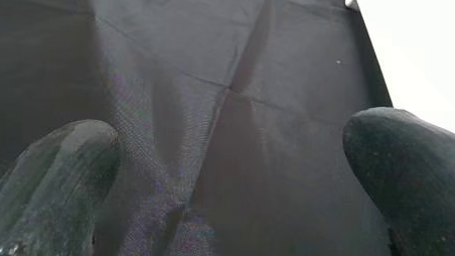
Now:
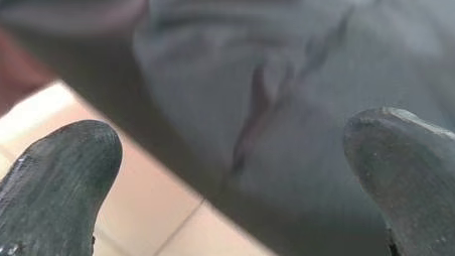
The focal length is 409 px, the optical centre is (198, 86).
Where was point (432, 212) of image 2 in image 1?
on the gripper
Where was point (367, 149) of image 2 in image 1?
on the gripper
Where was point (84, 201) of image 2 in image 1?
on the gripper
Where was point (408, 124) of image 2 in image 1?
on the gripper
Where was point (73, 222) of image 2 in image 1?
on the gripper
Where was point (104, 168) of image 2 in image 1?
on the gripper
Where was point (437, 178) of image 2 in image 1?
on the gripper
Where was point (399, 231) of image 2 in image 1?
on the gripper
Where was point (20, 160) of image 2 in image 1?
on the gripper
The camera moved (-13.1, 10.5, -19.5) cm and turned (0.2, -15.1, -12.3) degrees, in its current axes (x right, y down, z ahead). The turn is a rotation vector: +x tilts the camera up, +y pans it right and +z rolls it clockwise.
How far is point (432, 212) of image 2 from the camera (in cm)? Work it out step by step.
In image 1: it moves with the camera, so can't triangulate
Depth ≈ 6.9 cm
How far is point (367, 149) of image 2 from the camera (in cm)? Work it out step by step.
In image 1: it moves with the camera, so can't triangulate
Depth ≈ 9.2 cm
